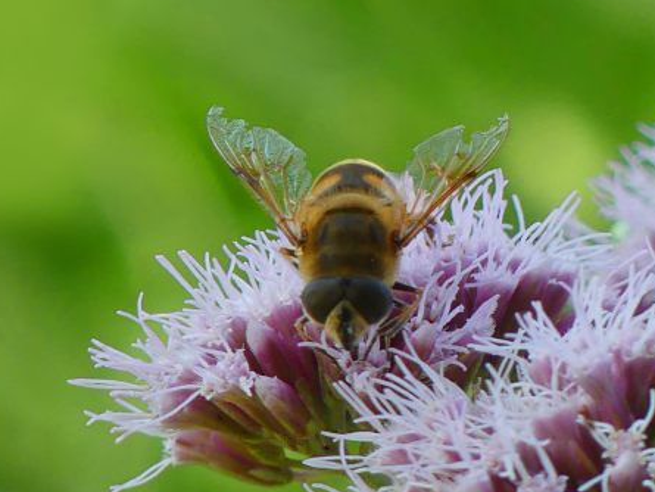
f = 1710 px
<question>In the real world, how long is the white flower cluster at pixel <283, 357>? Tell me briefly.</question>
<answer>around 2.9 cm</answer>
<question>If I'm looking through this camera, how far away is the white flower cluster at pixel <283, 357>? Tell me briefly.</question>
<answer>9.0 cm from the camera.</answer>
